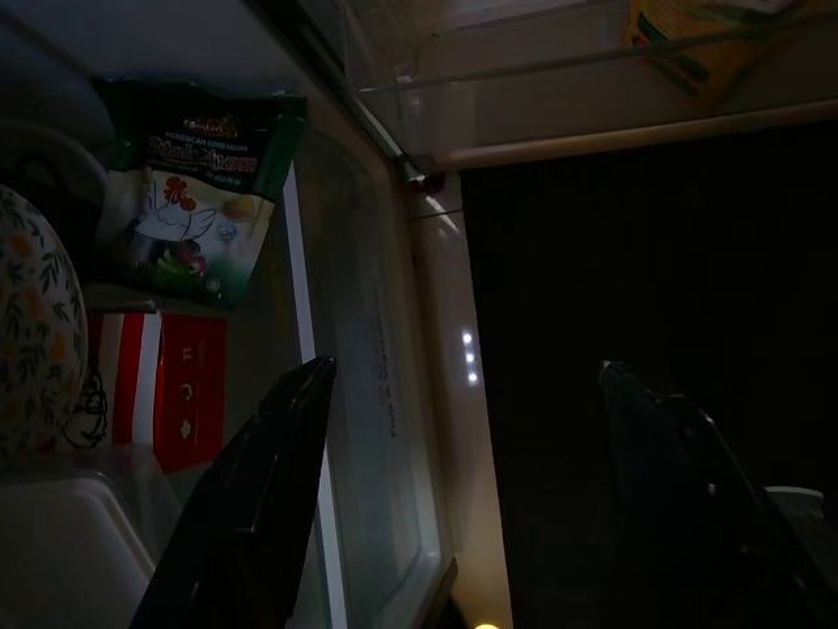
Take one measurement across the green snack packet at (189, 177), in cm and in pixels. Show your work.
Physical size ≈ 15.9 cm
Opposite edges: (175, 296), (201, 90)
Size in the image = √((201 − 175)² + (296 − 90)²) = 208 px
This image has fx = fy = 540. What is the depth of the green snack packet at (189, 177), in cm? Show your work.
Distance = focal length × physical size ÷ size in the image = 540 × 15.9 ÷ 208 = 41.3 cm
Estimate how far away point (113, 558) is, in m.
0.312
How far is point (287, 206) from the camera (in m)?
0.424
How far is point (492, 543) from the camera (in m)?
0.650
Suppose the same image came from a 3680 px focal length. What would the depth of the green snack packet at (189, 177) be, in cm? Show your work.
Distance = focal length × physical size ÷ size in the image = 3680 × 15.9 ÷ 208 = 281.3 cm
